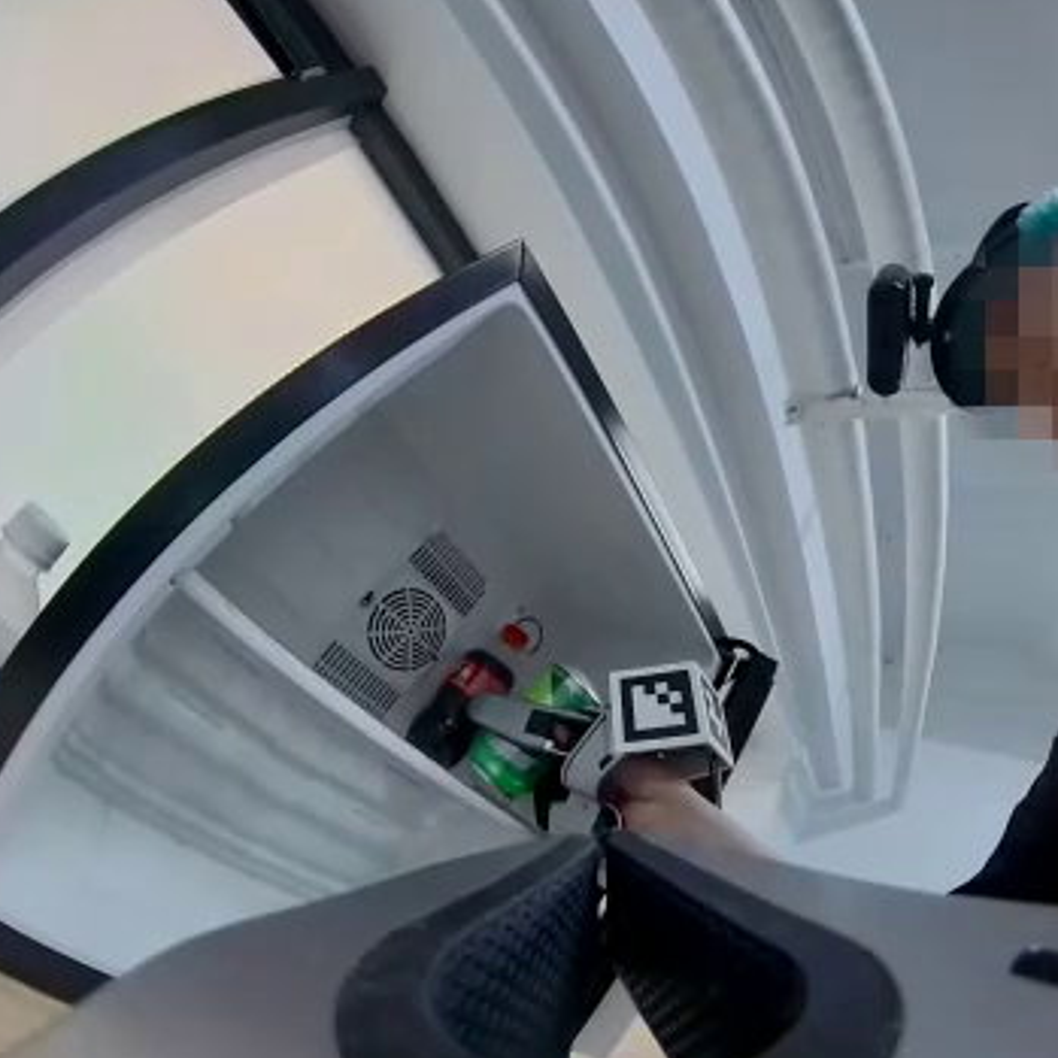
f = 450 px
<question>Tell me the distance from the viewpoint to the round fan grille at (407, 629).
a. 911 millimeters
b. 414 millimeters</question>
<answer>b.</answer>
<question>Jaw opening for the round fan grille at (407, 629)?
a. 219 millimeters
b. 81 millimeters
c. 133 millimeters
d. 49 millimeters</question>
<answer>b.</answer>
